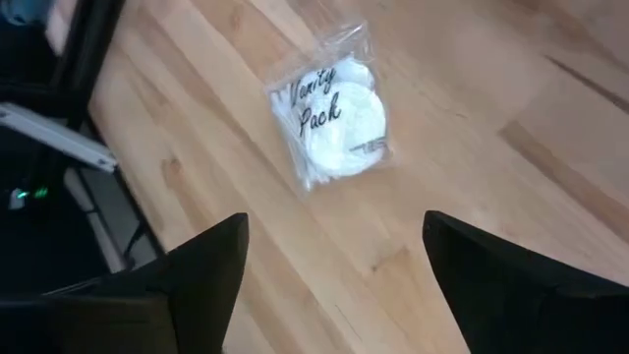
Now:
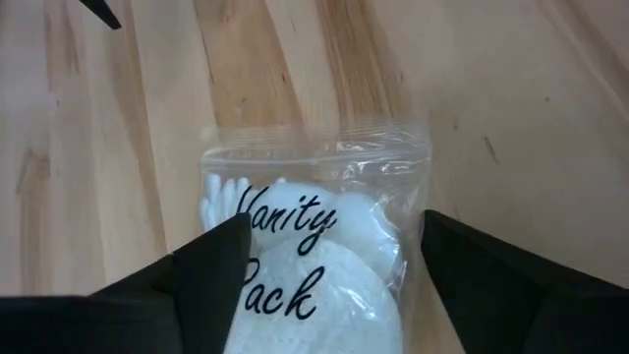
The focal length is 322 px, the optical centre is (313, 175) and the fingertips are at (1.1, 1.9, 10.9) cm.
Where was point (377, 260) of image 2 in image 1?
[359, 78]
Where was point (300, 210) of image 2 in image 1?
[319, 77]
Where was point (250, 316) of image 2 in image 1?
[315, 130]
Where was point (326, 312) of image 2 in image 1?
[346, 109]
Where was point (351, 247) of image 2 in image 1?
[345, 79]
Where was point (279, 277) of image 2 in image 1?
[320, 108]
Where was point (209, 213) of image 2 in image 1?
[279, 110]
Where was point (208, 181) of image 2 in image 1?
[271, 98]
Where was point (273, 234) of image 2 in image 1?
[311, 93]
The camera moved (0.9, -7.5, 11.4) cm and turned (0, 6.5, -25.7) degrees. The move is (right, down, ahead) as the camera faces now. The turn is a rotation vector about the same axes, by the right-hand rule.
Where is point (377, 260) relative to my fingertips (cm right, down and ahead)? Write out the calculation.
Same point in image 1: (359, 78)
Lens distortion: small
With the camera's turn undone = (359, 78) rotated by (0, -6.5, 25.7) degrees = (360, 101)
Parallax in y = 101 - 260 = -159 px
Pixels from centre = 101 - 175 = -74 px
Depth = (focal length × move down - pixels from centre × move ahead) / parallax = (322 × (-7.5) - (-74) × 11.4) / (-159) = (-2415 - (-843.6)) / (-159) = -1571.4 / (-159) = 9.9 cm
Right of the camera = (x - centre x) × depth / focal length = (377 - 313) × 9.9 / 322 = 2.0 cm
Down from the camera = (y - centre y) × depth / focal length = (260 - 175) × 9.9 / 322 = 2.6 cm
Offset = (right, down, depth) - fingertips = (2.0, 2.6, 9.9) - (1.1, 1.9, 10.9) = (0.9, 0.7, -1.0) cm
Is that point where the fingertips would close? yes
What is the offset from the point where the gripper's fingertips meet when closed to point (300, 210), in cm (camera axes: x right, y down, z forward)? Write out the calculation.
Same point in image 1: (319, 77)
Lens distortion: small
With the camera's turn undone = (319, 77) rotated by (0, -6.5, 25.7) degrees = (325, 82)
Parallax in y = 82 - 210 = -128 px
Pixels from centre = 82 - 175 = -93 px
Depth = (focal length × move down - pixels from centre × move ahead) / parallax = (322 × (-7.5) - (-93) × 11.4) / (-128) = (-2415 - (-1060.2)) / (-128) = -1354.8 / (-128) = 10.6 cm
Right of the camera = (x - centre x) × depth / focal length = (300 - 313) × 10.6 / 322 = -0.4 cm
Down from the camera = (y - centre y) × depth / focal length = (210 - 175) × 10.6 / 322 = 1.2 cm
Offset = (right, down, depth) - fingertips = (-0.4, 1.2, 10.6) - (1.1, 1.9, 10.9) = (-1.5, -0.7, -0.3) cm
Is that point where the fingertips would close? yes
